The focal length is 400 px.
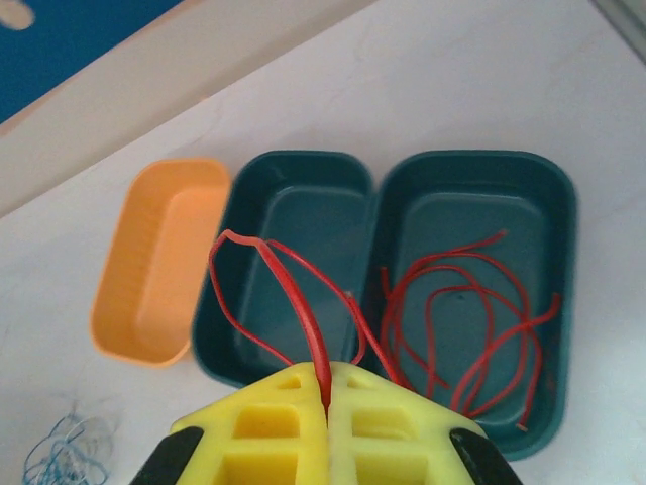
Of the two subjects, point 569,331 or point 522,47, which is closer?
point 569,331

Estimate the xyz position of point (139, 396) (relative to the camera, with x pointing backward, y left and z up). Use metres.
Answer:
(-0.485, 0.223, -0.190)

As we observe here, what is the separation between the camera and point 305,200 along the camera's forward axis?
1.546 feet

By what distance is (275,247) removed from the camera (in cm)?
46.7

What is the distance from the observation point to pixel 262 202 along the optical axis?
47.5 cm

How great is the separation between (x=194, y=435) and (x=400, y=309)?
346mm

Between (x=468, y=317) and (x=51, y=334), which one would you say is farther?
(x=51, y=334)

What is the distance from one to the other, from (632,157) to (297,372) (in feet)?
1.348

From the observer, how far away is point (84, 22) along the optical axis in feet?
1.544

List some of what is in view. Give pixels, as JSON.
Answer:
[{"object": "red cable", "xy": [303, 303]}]

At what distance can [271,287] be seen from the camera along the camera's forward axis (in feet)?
1.488

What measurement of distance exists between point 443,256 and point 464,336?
0.079 m

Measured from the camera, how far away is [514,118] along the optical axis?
0.410 m

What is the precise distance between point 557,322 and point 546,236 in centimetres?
8.9

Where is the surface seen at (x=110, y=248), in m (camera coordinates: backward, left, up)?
(-0.487, 0.260, -0.007)

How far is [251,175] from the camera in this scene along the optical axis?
0.446 meters

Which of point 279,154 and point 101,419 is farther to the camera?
point 101,419

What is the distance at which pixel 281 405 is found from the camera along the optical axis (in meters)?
0.072
